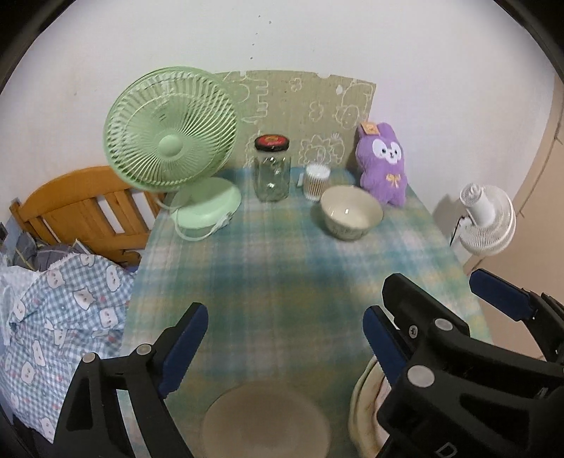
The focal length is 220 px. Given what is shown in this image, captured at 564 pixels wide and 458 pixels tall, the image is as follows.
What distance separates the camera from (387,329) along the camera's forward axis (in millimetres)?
80

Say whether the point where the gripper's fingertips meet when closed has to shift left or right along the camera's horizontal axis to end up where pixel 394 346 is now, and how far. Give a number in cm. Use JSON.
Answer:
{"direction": "right", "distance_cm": 4.3}

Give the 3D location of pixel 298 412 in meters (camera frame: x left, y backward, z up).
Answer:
(-0.014, -0.177, -0.174)

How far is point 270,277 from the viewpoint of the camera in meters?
0.363

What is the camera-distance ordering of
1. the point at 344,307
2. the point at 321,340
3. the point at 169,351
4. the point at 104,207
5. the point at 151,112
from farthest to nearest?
the point at 104,207, the point at 344,307, the point at 321,340, the point at 151,112, the point at 169,351

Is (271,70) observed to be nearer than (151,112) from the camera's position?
No

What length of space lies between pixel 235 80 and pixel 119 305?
28.33 inches

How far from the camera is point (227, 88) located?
236mm

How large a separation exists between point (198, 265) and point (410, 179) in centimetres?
69.2

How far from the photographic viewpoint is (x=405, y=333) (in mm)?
71

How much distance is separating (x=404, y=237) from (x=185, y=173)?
0.458m

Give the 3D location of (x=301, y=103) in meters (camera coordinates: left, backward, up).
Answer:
(-0.040, -0.433, 0.337)

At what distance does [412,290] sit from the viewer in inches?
3.10

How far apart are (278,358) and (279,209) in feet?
1.015

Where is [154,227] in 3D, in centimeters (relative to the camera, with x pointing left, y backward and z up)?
(29.3, -42.6, 4.1)

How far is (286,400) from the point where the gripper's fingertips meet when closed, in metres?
0.138

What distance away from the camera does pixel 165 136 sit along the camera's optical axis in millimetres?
231

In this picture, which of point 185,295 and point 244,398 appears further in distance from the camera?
point 185,295

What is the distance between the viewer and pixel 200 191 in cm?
44.4

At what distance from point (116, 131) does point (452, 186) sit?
1.019 m

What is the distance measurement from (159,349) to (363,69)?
593mm

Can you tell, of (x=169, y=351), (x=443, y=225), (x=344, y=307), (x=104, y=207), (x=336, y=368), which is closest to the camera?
(x=169, y=351)

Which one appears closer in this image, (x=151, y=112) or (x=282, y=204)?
(x=151, y=112)

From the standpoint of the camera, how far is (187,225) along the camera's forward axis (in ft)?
1.400

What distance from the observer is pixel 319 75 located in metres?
0.377

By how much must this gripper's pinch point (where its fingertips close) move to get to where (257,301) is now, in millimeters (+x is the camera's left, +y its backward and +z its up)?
(42, -202, -53)

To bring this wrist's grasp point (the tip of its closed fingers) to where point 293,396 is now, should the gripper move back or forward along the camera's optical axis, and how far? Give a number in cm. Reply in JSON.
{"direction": "forward", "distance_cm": 5.8}
